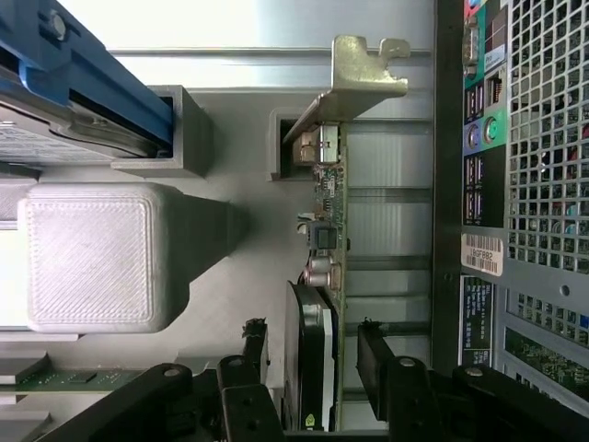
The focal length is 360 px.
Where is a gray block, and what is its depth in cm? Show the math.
Position in the image: (86, 250)
Edge pixels: (130, 182), (132, 332)
Size in the image = sqrt((132 - 130)^2 + (332 - 182)^2) = 150 px
Real size ≈ 2.8 cm
Depth = focal length * real size / size in the image = 360 * 2.8 / 150 = 6.7 cm
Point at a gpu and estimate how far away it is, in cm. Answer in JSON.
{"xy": [328, 266], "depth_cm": 13.8}
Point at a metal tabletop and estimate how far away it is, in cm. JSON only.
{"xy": [249, 23], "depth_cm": 20.6}
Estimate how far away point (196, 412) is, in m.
0.092
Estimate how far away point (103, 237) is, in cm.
6.6
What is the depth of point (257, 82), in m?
0.209
